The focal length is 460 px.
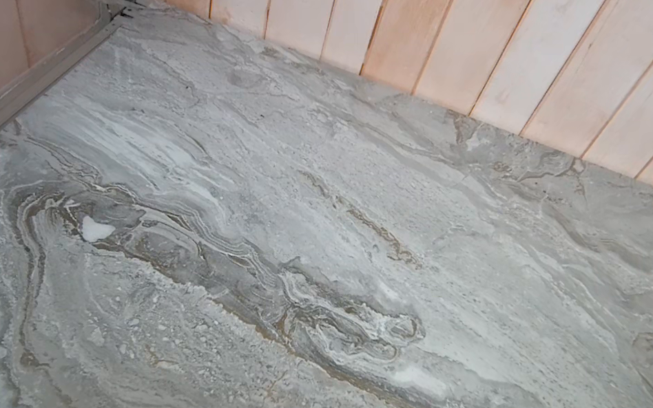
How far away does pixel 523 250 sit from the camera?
0.402m

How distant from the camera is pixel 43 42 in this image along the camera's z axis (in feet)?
1.576

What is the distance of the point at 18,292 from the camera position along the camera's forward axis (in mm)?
257

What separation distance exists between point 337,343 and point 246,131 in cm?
20.5

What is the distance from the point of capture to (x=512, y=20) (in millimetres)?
515

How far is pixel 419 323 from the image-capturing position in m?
0.318

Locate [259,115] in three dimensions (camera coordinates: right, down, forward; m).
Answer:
(-0.063, -0.073, 0.435)

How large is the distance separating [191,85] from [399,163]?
204 mm

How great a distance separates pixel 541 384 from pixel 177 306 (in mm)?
246

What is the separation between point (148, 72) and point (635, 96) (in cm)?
50.6

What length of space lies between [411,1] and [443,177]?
194 mm

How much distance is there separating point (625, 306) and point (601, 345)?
0.059 meters

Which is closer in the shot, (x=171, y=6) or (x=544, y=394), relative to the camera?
(x=544, y=394)

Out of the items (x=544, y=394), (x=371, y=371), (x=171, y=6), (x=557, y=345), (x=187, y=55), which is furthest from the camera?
(x=171, y=6)

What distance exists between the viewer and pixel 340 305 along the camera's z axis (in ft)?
1.021

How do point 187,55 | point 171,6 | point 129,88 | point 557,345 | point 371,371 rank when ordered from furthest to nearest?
point 171,6 → point 187,55 → point 129,88 → point 557,345 → point 371,371

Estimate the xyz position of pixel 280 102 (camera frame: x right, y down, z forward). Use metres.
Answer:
(-0.046, -0.088, 0.458)

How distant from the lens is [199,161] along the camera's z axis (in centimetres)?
37.2

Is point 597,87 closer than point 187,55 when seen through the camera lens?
No

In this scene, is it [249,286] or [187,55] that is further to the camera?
[187,55]

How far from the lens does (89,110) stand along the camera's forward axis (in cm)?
37.9

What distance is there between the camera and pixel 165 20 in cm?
50.7

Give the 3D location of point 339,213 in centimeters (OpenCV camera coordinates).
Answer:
(0.9, 1.0, 37.3)
